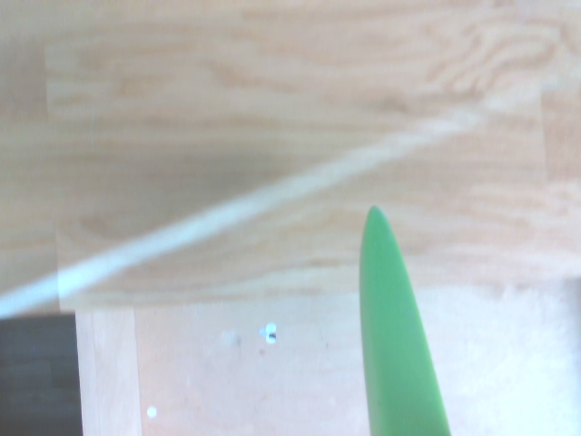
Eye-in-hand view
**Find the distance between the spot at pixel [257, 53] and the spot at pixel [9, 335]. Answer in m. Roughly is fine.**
1.17 meters

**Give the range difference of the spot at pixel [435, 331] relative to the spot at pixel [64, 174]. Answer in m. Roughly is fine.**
0.18 meters

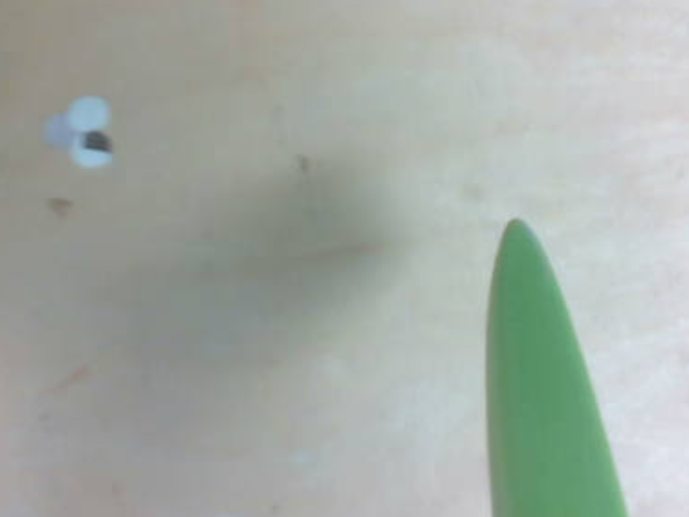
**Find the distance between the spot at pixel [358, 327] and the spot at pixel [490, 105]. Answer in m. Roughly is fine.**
0.06 meters

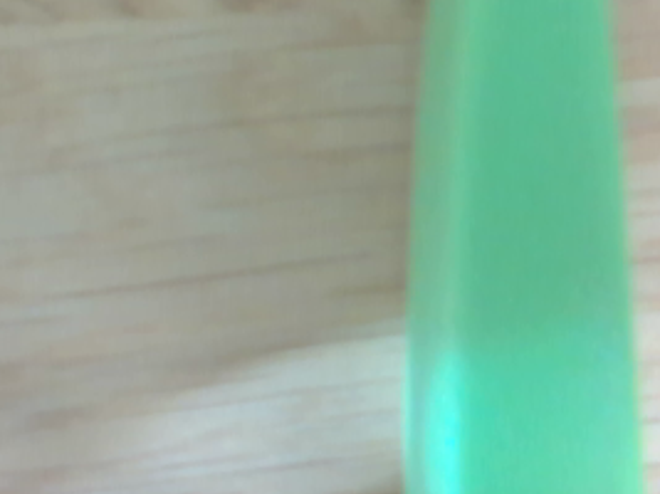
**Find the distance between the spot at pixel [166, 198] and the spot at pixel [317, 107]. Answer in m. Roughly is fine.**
0.02 meters

